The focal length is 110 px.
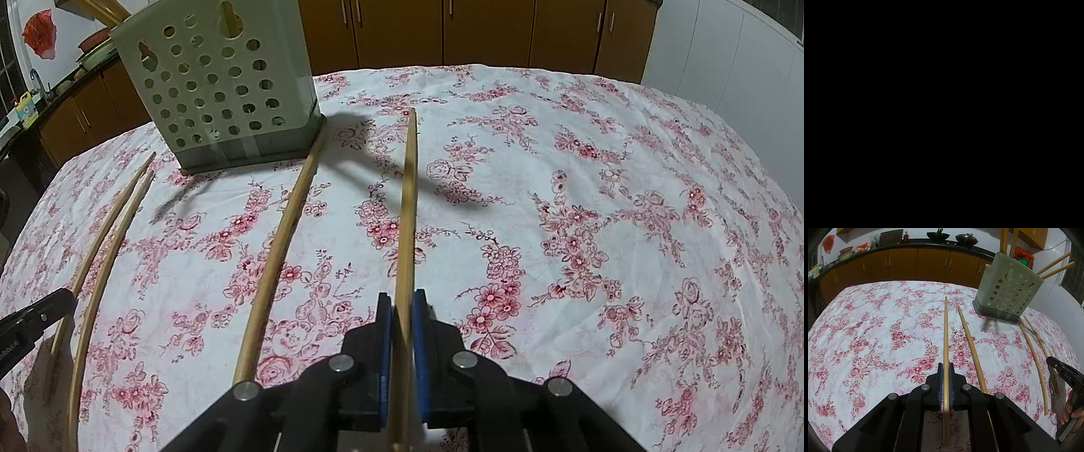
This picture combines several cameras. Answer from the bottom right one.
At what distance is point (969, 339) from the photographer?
168 millimetres

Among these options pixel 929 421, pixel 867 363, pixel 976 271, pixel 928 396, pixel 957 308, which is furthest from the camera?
pixel 976 271

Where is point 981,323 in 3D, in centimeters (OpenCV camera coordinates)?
(7.1, -3.3, 20.3)

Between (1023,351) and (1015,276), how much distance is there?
150mm

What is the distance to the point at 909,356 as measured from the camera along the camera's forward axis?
0.134 meters

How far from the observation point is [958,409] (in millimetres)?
63

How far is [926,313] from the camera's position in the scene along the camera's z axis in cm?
19.4

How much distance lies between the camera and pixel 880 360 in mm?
120

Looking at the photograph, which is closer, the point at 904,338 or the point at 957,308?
the point at 904,338

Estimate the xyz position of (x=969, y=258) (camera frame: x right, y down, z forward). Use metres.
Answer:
(0.291, -0.982, 0.974)

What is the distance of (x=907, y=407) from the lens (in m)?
0.054

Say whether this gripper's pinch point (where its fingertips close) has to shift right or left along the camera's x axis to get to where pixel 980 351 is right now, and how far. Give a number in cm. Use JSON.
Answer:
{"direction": "right", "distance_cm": 5.4}

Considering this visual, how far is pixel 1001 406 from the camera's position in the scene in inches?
2.07

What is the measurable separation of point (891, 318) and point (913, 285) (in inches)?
6.05

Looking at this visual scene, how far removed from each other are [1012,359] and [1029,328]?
17.3 cm

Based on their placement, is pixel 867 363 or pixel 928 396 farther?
pixel 867 363

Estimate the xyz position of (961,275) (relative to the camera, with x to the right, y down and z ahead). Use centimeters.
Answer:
(19.5, -82.3, 116.3)

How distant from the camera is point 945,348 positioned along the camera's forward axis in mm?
145

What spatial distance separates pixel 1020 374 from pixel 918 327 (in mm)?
191

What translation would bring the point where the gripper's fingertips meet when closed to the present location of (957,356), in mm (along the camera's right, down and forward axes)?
(17, -12, 16)

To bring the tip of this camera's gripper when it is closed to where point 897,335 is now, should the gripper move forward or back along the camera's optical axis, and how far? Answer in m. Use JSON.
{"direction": "forward", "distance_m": 0.020}

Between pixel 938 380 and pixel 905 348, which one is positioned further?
pixel 905 348

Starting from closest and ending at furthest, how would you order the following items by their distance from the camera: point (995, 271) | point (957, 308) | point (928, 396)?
point (928, 396)
point (995, 271)
point (957, 308)

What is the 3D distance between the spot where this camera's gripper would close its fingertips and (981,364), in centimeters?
5.3

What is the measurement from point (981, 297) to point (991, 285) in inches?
1.51

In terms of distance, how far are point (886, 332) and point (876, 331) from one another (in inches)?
0.77

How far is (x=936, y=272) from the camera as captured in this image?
3.695 ft
